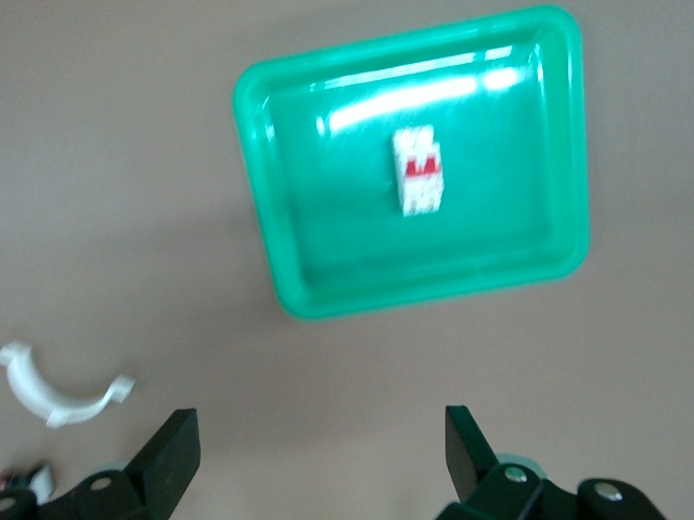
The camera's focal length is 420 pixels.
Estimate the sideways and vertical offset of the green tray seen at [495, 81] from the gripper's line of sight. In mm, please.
161 millimetres to the right / 211 millimetres up
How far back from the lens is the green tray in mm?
approx. 422 millimetres
